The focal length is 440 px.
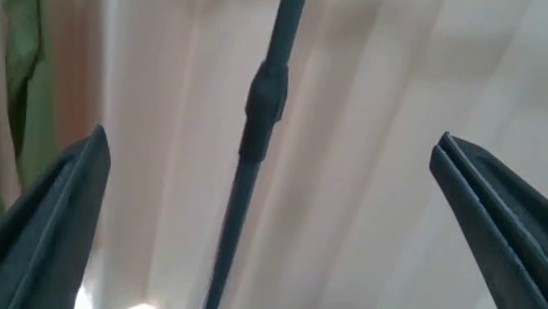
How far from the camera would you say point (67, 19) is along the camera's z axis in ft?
2.045

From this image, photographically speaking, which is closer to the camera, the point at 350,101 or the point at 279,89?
the point at 279,89

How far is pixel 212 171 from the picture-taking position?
30.30 inches

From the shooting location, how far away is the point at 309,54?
64.5 centimetres

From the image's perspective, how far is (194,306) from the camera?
0.951 meters

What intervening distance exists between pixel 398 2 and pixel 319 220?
402 millimetres

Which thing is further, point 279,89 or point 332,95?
point 332,95

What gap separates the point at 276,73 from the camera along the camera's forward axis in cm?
34.6

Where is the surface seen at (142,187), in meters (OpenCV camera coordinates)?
(-0.245, 0.062, 0.809)

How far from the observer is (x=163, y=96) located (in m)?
0.688

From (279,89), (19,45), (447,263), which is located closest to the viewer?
(279,89)

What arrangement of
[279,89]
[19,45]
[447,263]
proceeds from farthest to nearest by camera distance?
[447,263] > [19,45] > [279,89]

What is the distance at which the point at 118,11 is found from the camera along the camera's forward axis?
60.7 cm

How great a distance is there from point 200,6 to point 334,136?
28.9cm

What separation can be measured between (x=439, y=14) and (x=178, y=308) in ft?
2.533

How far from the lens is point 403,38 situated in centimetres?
63.4

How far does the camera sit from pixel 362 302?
0.895 metres

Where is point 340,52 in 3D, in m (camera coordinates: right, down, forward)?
(0.093, -0.144, 0.643)

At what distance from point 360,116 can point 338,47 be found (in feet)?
0.398

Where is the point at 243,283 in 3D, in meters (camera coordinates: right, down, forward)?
(-0.066, 0.275, 0.936)

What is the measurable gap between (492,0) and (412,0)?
10.3 centimetres

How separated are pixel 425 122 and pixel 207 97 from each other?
0.339 m

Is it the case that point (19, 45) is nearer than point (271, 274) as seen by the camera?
Yes
